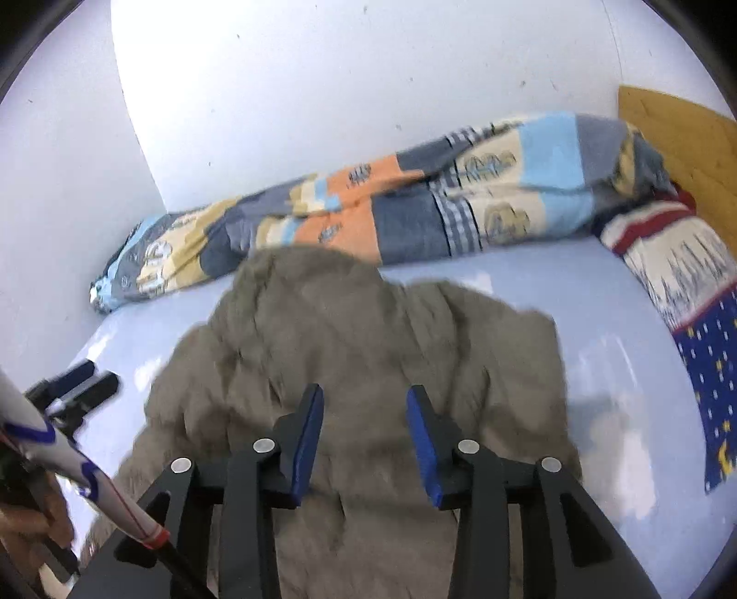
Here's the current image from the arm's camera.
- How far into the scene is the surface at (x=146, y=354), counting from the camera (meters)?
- 0.46m
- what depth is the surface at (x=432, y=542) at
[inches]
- 6in
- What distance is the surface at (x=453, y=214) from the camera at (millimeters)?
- 428mm
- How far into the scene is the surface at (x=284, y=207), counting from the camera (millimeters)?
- 549mm
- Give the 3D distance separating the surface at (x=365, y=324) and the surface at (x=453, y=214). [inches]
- 11in
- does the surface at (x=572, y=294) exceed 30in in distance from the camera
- nope
